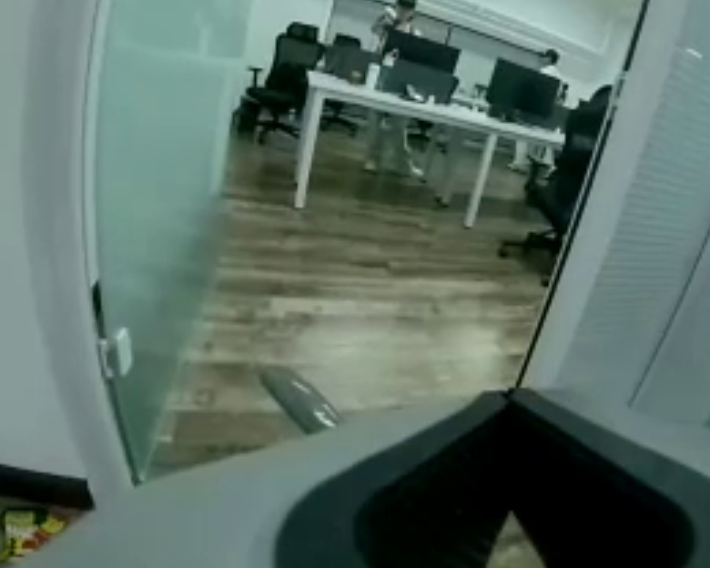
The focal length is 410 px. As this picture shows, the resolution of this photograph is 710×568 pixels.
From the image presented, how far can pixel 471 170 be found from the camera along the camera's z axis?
346.9cm

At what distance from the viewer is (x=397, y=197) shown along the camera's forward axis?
3158 mm

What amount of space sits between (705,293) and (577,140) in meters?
1.406

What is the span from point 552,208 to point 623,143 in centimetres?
151.0

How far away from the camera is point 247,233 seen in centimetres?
222.5

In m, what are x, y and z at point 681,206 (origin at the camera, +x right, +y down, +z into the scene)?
(0.759, -0.160, 0.756)

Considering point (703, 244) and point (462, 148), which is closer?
point (703, 244)

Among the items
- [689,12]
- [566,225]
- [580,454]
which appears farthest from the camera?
[566,225]

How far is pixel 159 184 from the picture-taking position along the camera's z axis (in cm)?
90.5

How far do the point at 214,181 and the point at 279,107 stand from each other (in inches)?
120.47

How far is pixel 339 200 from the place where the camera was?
2.920 metres

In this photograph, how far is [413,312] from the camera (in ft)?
5.883

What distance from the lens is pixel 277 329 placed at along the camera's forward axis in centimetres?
156.8

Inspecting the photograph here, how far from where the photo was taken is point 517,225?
3.069 m

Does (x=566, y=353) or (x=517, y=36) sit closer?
(x=566, y=353)

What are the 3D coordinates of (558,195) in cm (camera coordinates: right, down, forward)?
(109.4, -46.8, 201.8)

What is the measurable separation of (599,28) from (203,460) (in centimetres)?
544.8

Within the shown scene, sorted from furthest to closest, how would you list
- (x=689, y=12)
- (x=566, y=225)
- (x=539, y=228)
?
(x=539, y=228), (x=566, y=225), (x=689, y=12)

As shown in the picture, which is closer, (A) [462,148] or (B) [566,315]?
(B) [566,315]

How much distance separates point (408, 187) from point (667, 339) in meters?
2.778

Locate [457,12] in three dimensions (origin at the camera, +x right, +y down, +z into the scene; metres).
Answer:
(1.027, -3.153, 4.034)

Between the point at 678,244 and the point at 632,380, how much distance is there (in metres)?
0.479

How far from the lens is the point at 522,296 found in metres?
2.053
